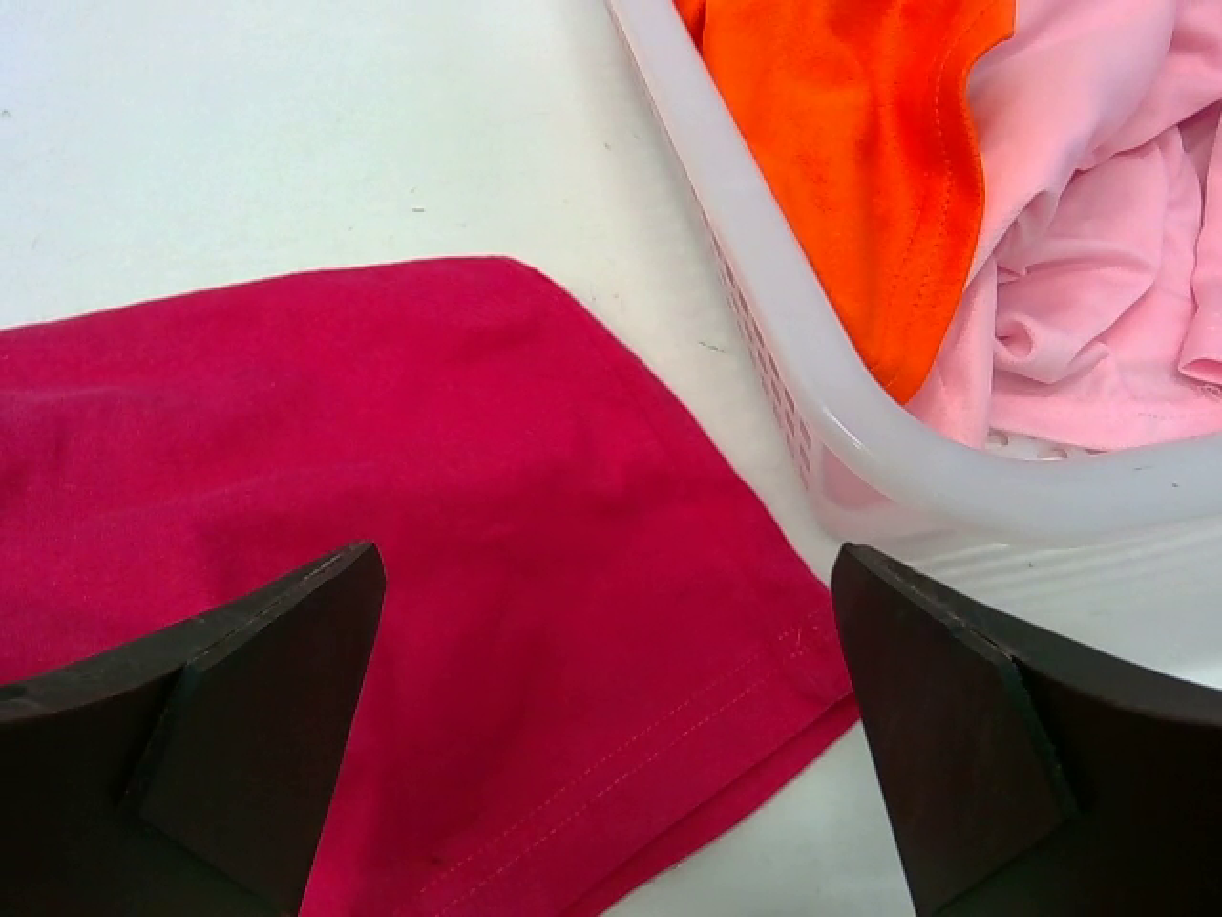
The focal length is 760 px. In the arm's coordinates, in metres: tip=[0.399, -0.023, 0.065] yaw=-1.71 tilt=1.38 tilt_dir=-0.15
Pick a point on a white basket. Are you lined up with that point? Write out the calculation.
White basket: at (884, 478)
Where the gripper would land if lowered straight down: (599, 650)
Offset right in the picture ≈ 0.043 m
Offset up in the picture ≈ 0.000 m
Picture right, in the arm's axes = (cos(yaw), sin(yaw)) = (cos(-1.71), sin(-1.71)) = (-0.139, -0.990)
Picture up, in the arm's axes = (-sin(yaw), cos(yaw)) = (0.990, -0.139)
Move = offset right × picture right + offset up × picture up = 0.043 × (-0.139, -0.990) + 0.000 × (0.990, -0.139) = (-0.006, -0.043) m
Goal = tip + move = (0.399, -0.023) + (-0.006, -0.043) = (0.393, -0.066) m
Length of the move = √((-0.006)² + (-0.043)²) = 0.043 m
Lined up (within 0.02 m)? 0.043 ≥ 0.02, so no
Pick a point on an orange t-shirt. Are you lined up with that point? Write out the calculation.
Orange t-shirt: at (846, 90)
Where the gripper would land if lowered straight down: (599, 650)
Offset right in the picture ≈ 0.068 m
Offset up in the picture ≈ 0.138 m
Picture right, in the arm's axes = (cos(yaw), sin(yaw)) = (cos(-1.71), sin(-1.71)) = (-0.139, -0.990)
Picture up, in the arm's axes = (-sin(yaw), cos(yaw)) = (0.990, -0.139)
Move = offset right × picture right + offset up × picture up = 0.068 × (-0.139, -0.990) + 0.138 × (0.990, -0.139) = (0.127, -0.087) m
Goal = tip + move = (0.399, -0.023) + (0.127, -0.087) = (0.526, -0.110) m
Length of the move = √(0.127² + (-0.087)²) = 0.154 m
Lined up (within 0.02 m)? 0.154 ≥ 0.02, so no
